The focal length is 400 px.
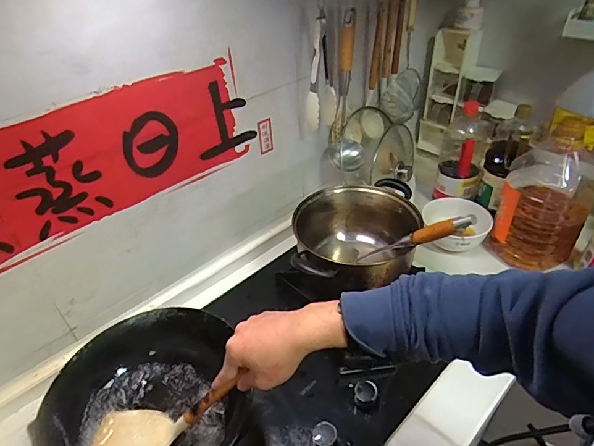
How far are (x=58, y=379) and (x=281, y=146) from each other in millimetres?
609

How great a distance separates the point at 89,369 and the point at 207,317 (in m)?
0.195

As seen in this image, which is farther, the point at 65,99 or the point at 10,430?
the point at 10,430

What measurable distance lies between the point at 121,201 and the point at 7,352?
0.301 m

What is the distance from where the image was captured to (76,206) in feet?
2.151

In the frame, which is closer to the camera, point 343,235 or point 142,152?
point 142,152

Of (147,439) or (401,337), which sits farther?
(147,439)

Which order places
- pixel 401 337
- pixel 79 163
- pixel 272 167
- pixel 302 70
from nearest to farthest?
pixel 401 337
pixel 79 163
pixel 302 70
pixel 272 167

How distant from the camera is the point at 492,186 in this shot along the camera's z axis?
1.031 m

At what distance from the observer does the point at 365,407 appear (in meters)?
0.669

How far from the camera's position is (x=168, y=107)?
69.3cm

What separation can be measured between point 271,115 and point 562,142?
0.585 m

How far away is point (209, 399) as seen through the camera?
550 millimetres

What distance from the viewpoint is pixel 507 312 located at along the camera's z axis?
383mm

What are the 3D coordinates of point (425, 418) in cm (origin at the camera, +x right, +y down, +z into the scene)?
(21.6, 33.0, 68.1)

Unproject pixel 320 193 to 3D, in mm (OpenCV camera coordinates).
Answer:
(49, -62, 857)

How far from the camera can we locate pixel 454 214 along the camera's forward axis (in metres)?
1.002

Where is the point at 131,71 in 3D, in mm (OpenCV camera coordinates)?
(-258, -236, 629)

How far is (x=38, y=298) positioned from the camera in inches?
26.47

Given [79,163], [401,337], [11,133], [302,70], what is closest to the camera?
[401,337]

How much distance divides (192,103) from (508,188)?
2.281 feet

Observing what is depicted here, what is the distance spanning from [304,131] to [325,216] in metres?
0.206

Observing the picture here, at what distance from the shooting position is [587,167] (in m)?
0.974
